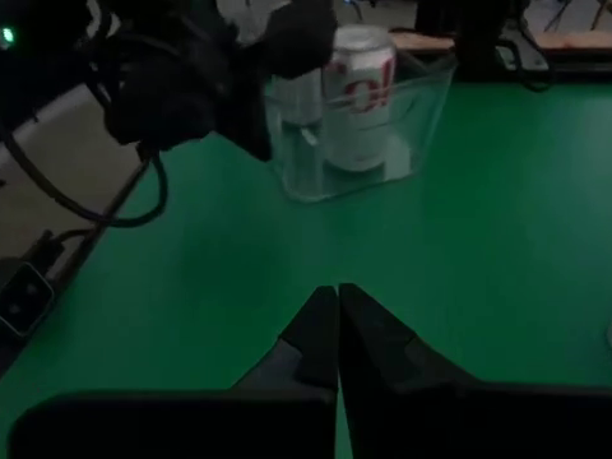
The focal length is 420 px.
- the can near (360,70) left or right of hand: right
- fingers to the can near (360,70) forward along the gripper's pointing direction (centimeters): 28
